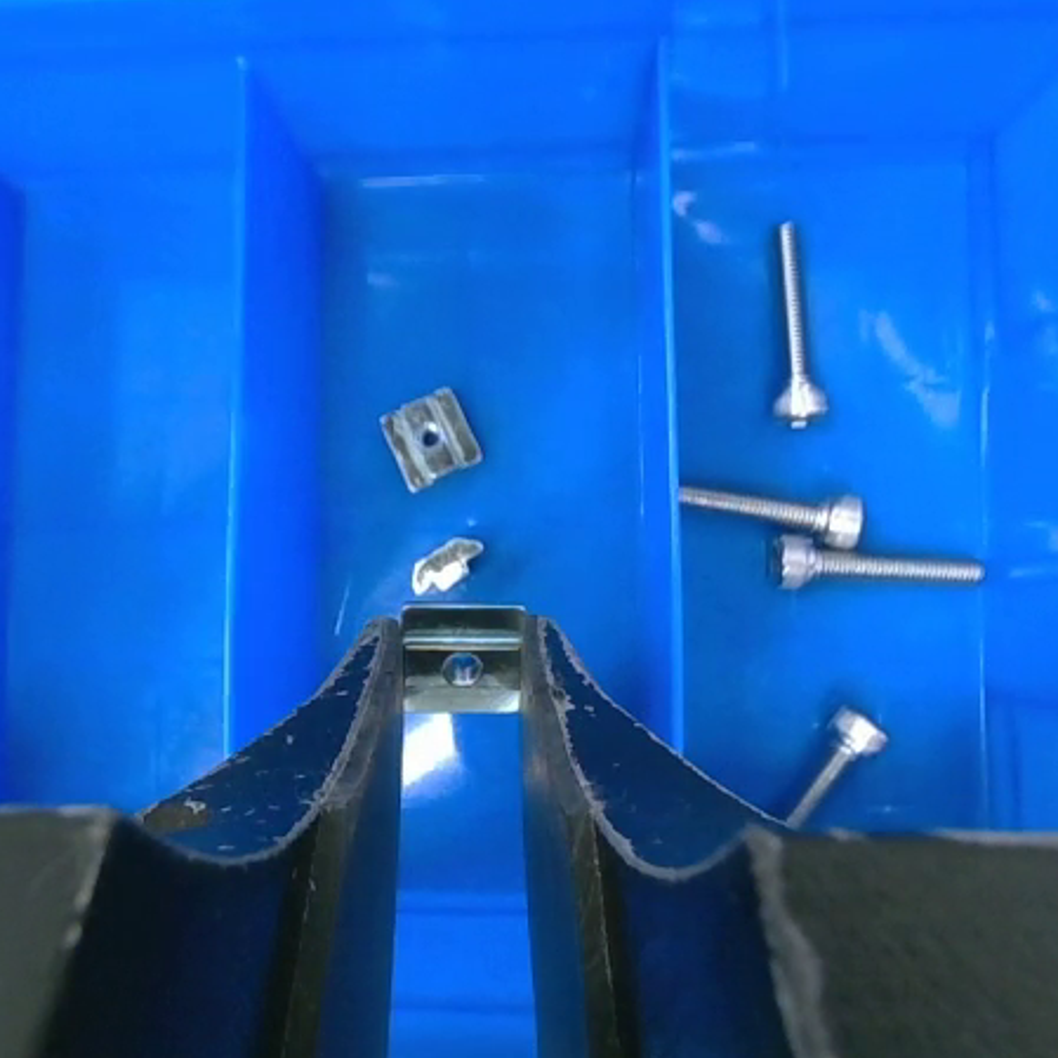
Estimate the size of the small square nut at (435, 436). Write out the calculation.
Physical size ≈ 1.9 cm
Opposite edges: (394, 456), (466, 422)
Apparent size = √((466 − 394)² + (456 − 422)²) = 80 px
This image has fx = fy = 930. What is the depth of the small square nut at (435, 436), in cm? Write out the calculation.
Distance from the camera = focal length × physical size ÷ apparent size = 930 × 1.9 ÷ 80 = 22.1 cm
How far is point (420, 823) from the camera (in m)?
0.225
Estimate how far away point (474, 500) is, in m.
0.229
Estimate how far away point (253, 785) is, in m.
0.082
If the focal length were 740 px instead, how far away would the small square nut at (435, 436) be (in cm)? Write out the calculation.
Distance from the camera = focal length × physical size ÷ apparent size = 740 × 1.9 ÷ 80 = 17.6 cm
